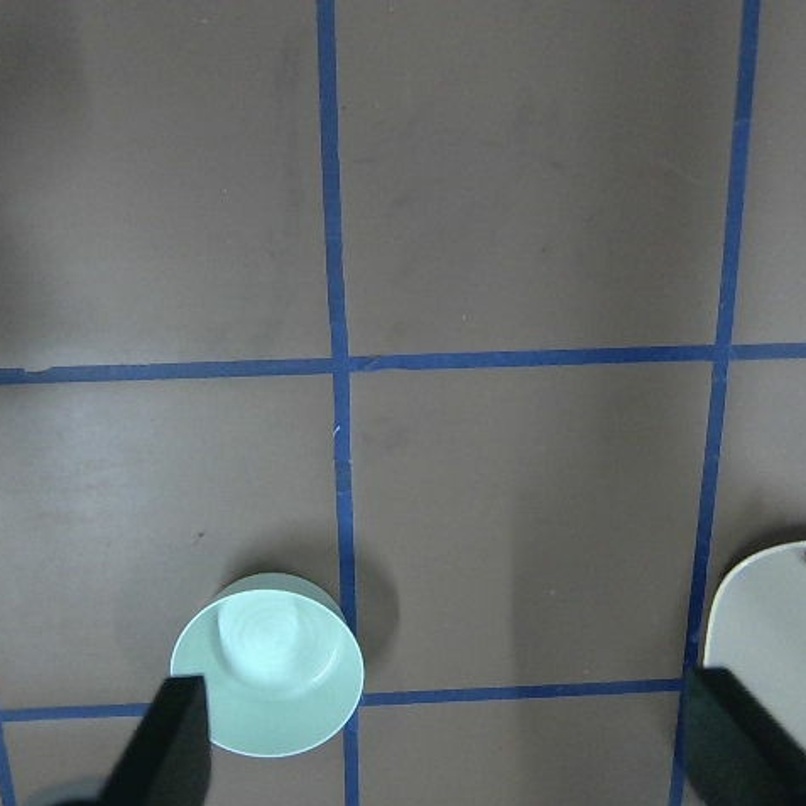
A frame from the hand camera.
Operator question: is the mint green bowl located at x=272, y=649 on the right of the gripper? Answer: nope
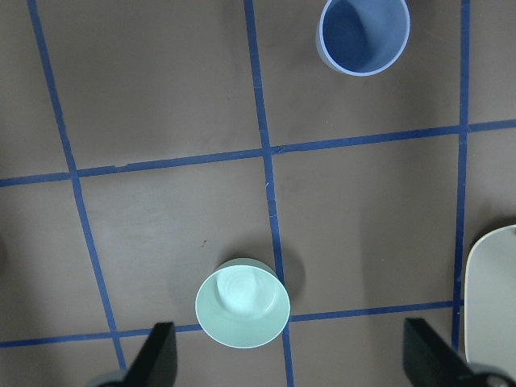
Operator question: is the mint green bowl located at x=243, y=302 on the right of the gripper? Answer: nope
